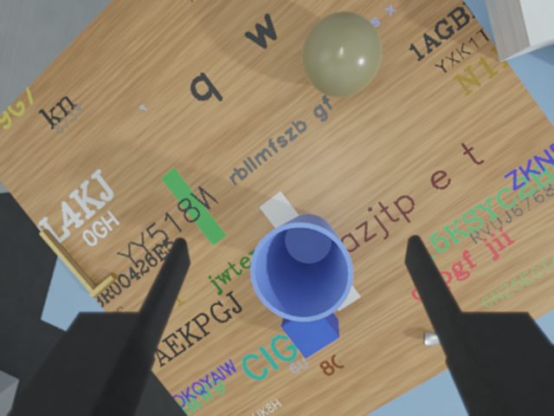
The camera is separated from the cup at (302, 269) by 30.0 cm.
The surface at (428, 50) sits 27.8 cm from the camera.
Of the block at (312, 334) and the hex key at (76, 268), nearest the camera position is the block.
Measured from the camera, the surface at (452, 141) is 28.5 cm away.
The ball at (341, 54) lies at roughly 23.4 cm from the camera.
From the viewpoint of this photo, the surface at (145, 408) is 144.9 cm away.
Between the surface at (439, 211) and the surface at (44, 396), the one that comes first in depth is the surface at (44, 396).
